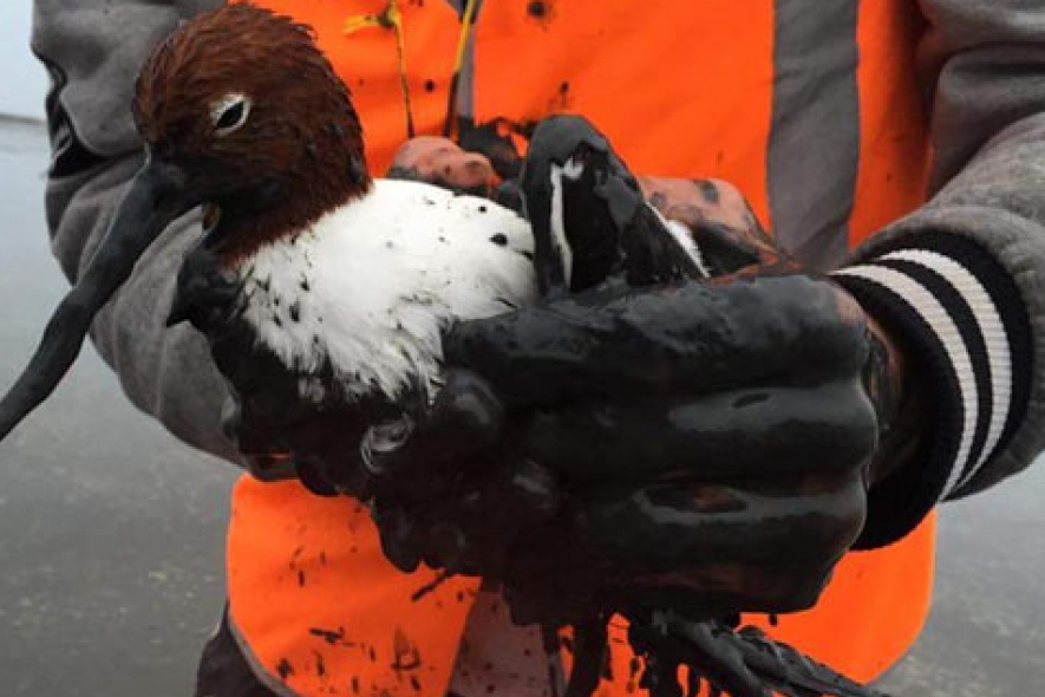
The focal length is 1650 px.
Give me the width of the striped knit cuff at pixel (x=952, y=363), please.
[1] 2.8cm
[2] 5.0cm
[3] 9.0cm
[3]
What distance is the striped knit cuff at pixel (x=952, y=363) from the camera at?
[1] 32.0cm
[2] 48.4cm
[2]
